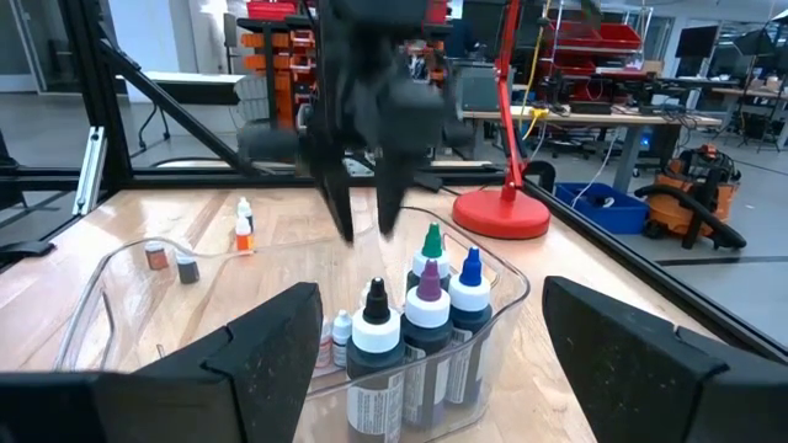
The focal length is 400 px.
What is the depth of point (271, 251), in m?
0.499
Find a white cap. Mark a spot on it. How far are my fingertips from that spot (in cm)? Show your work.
Where the fingertips would meet: pixel (435, 291), depth ≈ 10.9 cm
White cap: pixel (376, 337), depth ≈ 22.1 cm
Ahead = object depth − fingertip depth = 22.1 − 10.9 = 11.2 cm
Right of the fingertips ≈ -2.2 cm
Down from the fingertips ≈ 4.5 cm
Distance = √(ahead² + right² + down²) = √(11.2² + (-2.2)² + 4.5²) = 12.3 cm
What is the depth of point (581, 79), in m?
3.379
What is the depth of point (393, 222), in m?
0.338
